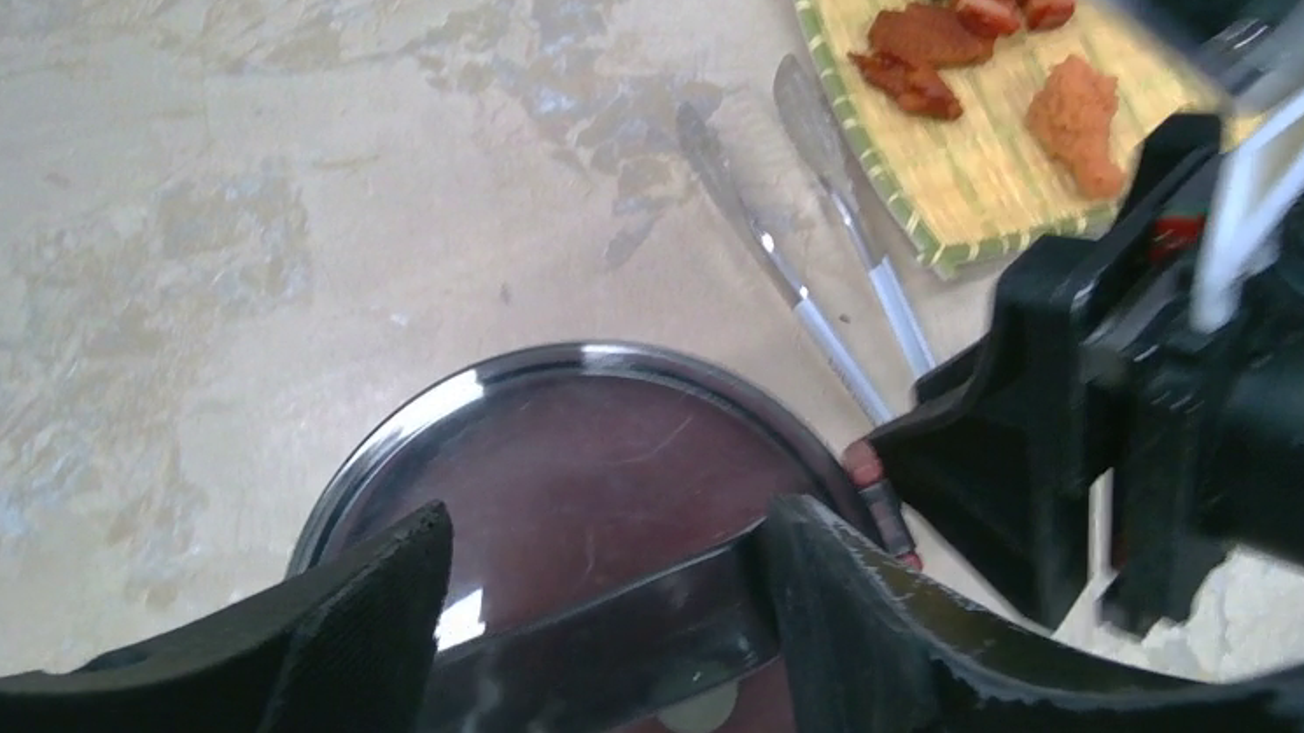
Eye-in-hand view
The estimated length of the food is 7 centimeters.
Measured from the camera, the food is 36 centimeters away.
